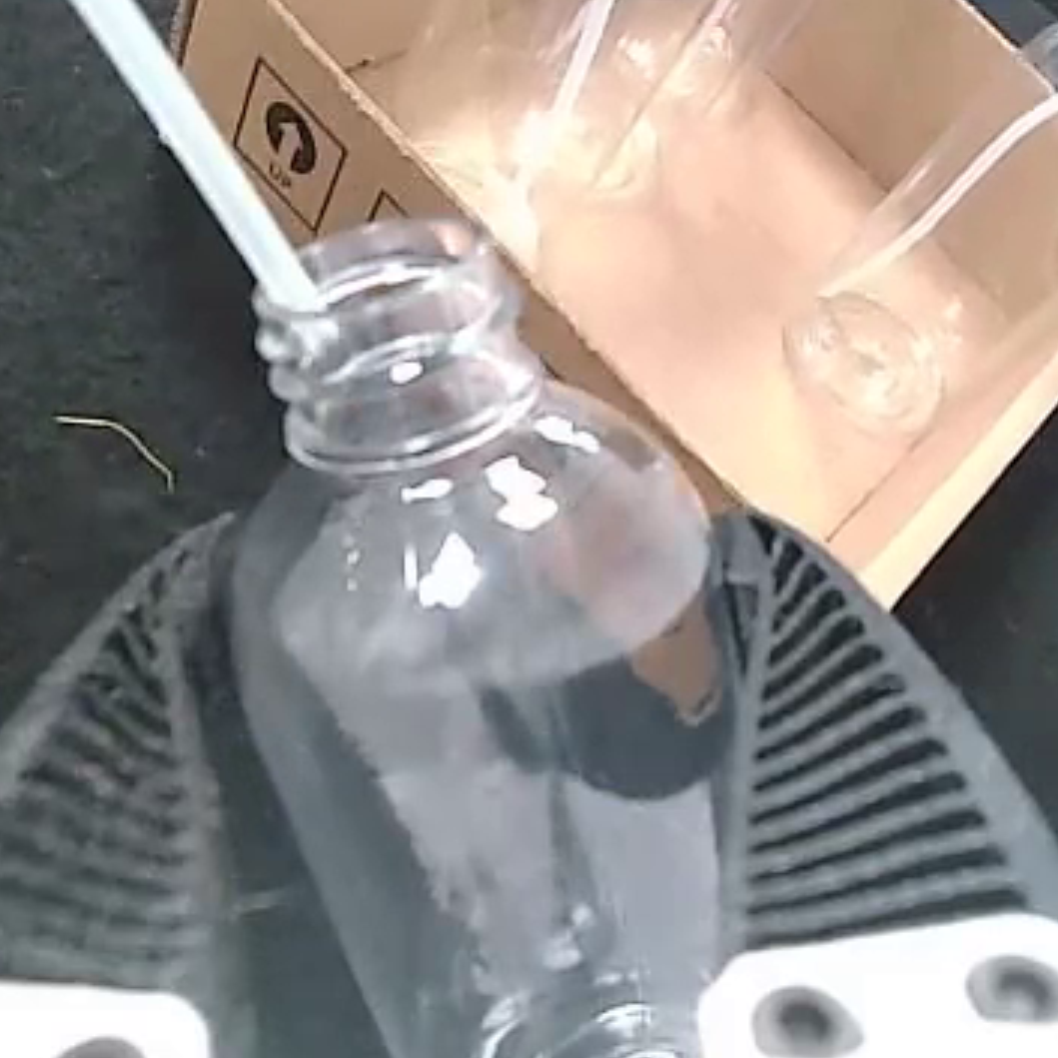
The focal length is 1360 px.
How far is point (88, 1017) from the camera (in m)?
0.079
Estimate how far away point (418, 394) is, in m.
0.120
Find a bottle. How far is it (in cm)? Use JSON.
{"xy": [481, 654], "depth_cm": 11.8}
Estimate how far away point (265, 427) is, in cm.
23.6
